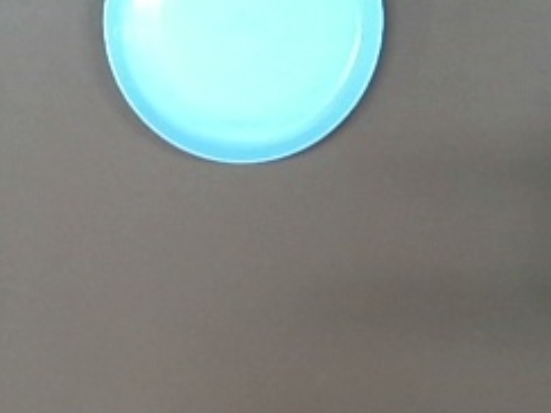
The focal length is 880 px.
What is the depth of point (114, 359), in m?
0.650
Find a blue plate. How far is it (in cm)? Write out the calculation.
Location: (240, 3)
Endpoints: (105, 21), (382, 21)
Apparent size = 382 − 105 = 277 px
Real size ≈ 18.5 cm
Distance = focal length × real size / apparent size = 880 × 18.5 / 277 = 58.8 cm
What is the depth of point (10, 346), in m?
0.651
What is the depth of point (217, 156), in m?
0.599
